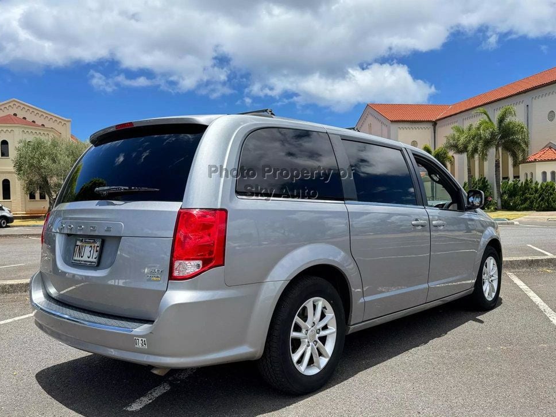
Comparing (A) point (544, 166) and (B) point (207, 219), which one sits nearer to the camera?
(B) point (207, 219)

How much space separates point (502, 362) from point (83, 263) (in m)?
3.35

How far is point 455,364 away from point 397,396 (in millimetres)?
872

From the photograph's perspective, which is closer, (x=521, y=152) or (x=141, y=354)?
(x=141, y=354)

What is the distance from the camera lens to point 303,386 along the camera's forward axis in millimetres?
3163

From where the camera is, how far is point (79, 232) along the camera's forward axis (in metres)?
3.18

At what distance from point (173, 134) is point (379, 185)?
182 centimetres

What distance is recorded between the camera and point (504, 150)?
129 ft

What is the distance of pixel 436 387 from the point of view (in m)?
3.34

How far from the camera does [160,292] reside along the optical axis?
2728mm

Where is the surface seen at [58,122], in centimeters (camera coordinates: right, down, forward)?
(-2137, -835, 4542)

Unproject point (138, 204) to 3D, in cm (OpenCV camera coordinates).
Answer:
(-88, -2, 293)

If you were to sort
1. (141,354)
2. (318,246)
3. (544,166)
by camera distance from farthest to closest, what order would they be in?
1. (544,166)
2. (318,246)
3. (141,354)

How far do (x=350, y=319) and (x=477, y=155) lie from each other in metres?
42.7

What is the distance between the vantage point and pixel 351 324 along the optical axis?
3632 millimetres

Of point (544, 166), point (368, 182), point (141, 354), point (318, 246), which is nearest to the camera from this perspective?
point (141, 354)

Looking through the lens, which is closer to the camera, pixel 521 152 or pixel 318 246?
pixel 318 246

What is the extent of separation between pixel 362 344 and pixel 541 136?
4358cm

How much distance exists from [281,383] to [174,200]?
1.39 metres

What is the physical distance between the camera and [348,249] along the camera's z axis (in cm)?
349

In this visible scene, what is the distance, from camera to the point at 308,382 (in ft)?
10.5

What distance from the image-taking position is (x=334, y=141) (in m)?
3.76

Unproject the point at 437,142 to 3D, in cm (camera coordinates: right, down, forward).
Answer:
(1958, -808, 5712)
